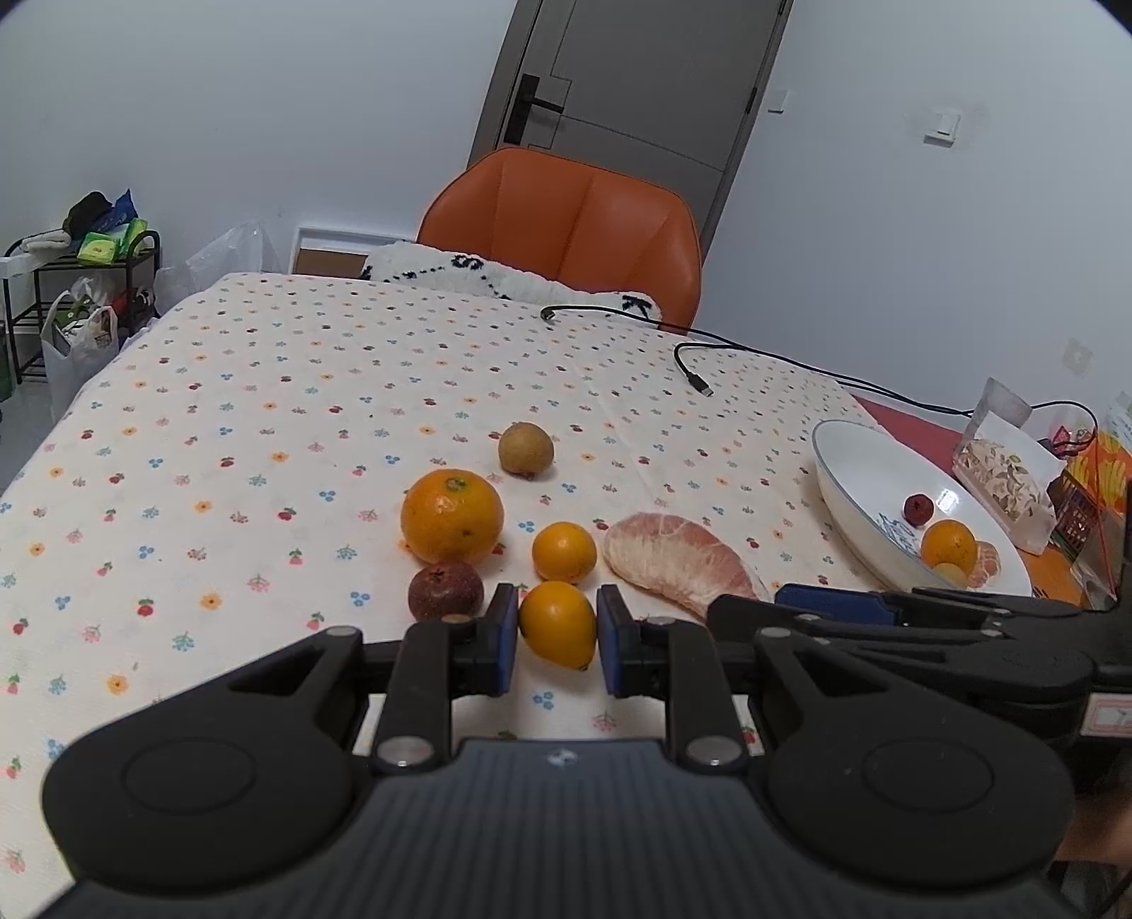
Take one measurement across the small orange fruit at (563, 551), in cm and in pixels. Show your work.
Real size ≈ 2.5 cm
Edges: (532, 547), (597, 556)
Size in pixels = √((597 − 532)² + (556 − 547)²) = 66 px
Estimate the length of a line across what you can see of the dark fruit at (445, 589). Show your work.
Real size ≈ 2.6 cm
Edges: (407, 594), (483, 586)
Size in pixels = √((483 − 407)² + (594 − 586)²) = 76 px
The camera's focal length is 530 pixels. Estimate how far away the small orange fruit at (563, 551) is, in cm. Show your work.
Depth = focal length × real size ÷ size in pixels = 530 × 2.5 ÷ 66 = 20.1 cm
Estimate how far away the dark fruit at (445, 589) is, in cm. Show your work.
Depth = focal length × real size ÷ size in pixels = 530 × 2.6 ÷ 76 = 18.1 cm
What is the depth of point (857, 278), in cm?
110.8
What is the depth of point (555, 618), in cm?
14.2
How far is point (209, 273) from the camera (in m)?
1.146
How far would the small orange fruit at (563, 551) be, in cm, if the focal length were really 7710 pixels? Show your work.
Depth = focal length × real size ÷ size in pixels = 7710 × 2.5 ÷ 66 = 292.0 cm
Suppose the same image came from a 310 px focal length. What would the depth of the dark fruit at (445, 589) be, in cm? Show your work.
Depth = focal length × real size ÷ size in pixels = 310 × 2.6 ÷ 76 = 10.6 cm
